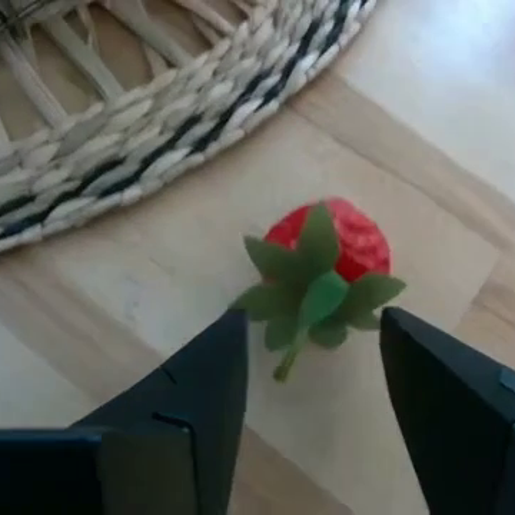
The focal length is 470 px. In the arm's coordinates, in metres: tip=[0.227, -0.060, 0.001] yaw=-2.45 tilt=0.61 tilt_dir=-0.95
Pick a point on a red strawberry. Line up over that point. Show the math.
Red strawberry: pixel (362, 241)
Going straight down, the gripper lands at: (329, 338)
Offset right in the picture ≈ 0.007 m
Offset up in the picture ≈ 0.021 m
Picture right, in the arm's axes = (cos(yaw), sin(yaw)) = (cos(-2.45), sin(-2.45)) = (-0.770, -0.638)
Picture up, in the arm's axes = (-sin(yaw), cos(yaw)) = (0.638, -0.770)
Move = offset right * picture right + offset up * picture up = 0.007 * (-0.770, -0.638) + 0.021 * (0.638, -0.770) = (0.008, -0.021) m
Target = tip + move = (0.227, -0.060) + (0.008, -0.021) = (0.235, -0.081) m
Length of the move = sqrt(0.008^2 + (-0.021)^2) = 0.022 m
Lined up before the move (within 0.02 m)? 0.022 >= 0.02, so no
